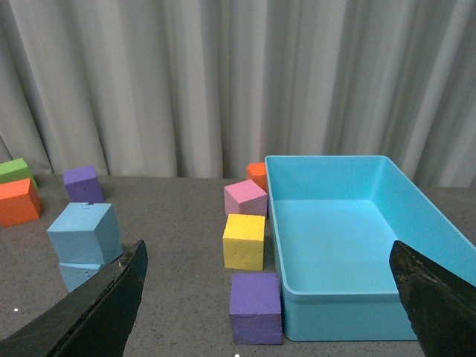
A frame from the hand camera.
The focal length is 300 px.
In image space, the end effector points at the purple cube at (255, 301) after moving down.
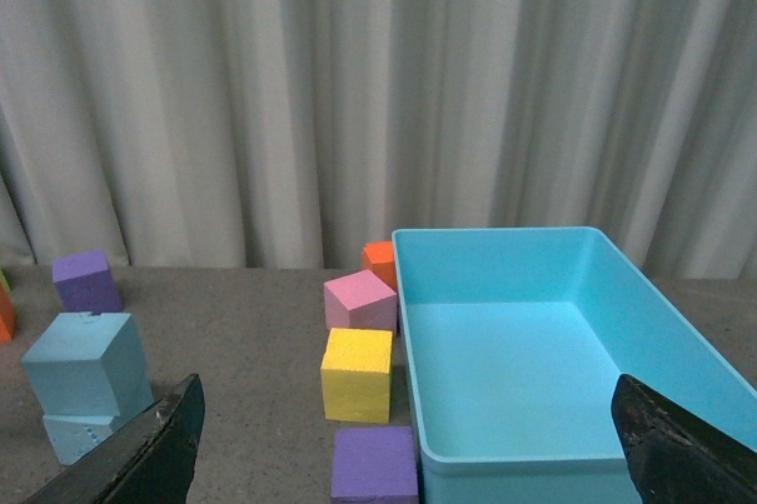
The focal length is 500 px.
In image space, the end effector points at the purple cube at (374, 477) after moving down.
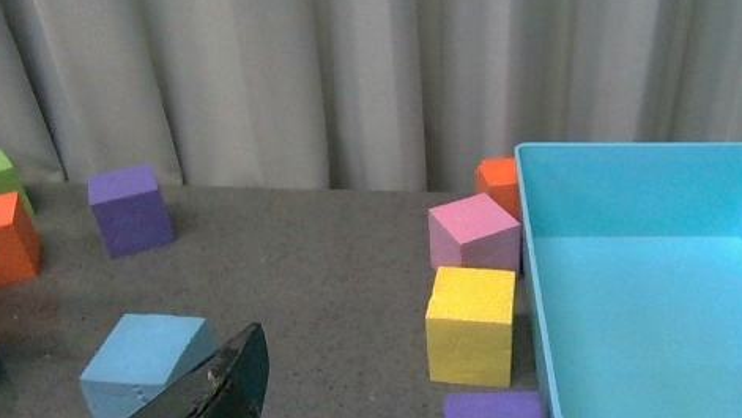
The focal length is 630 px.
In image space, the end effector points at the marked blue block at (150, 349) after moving down.
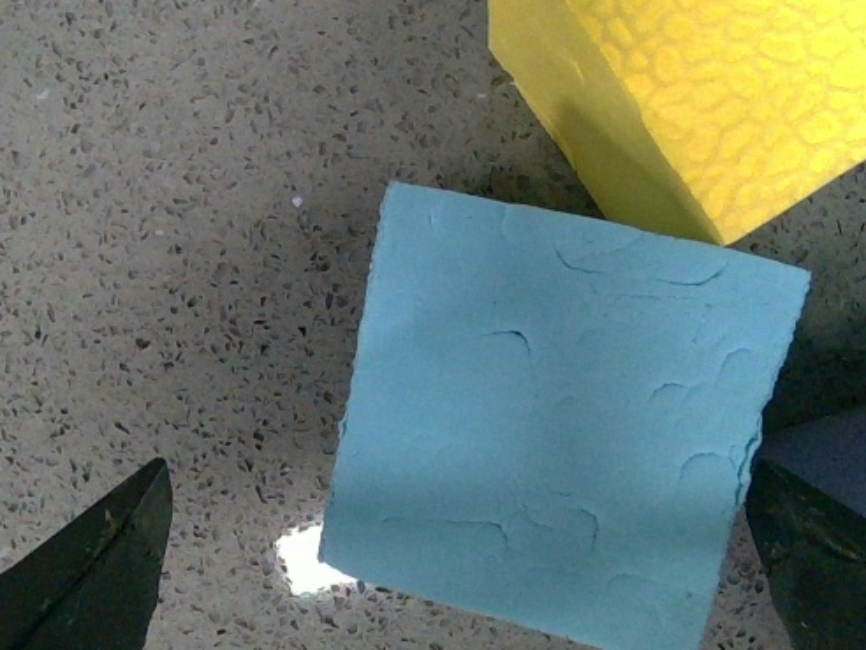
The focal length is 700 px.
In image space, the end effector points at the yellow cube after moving up.
